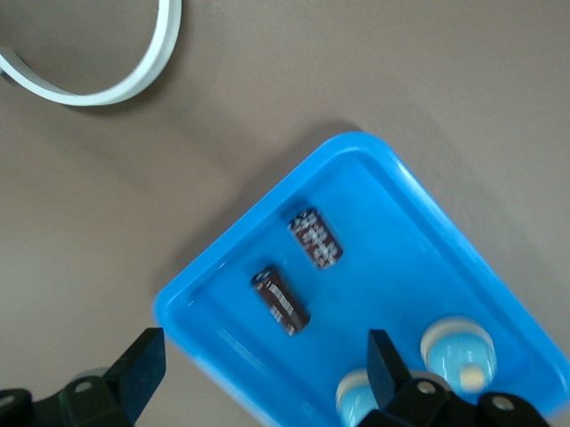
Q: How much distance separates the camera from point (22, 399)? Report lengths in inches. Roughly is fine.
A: It's 4 inches away.
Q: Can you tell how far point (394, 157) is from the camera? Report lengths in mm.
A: 255 millimeters from the camera.
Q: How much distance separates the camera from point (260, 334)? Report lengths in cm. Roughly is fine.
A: Depth: 35 centimeters.
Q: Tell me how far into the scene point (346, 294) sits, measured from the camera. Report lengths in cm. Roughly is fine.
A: Looks like 33 centimeters.
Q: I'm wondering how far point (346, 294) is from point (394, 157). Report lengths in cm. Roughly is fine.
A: About 14 centimeters apart.
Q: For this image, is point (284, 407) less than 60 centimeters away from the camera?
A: yes
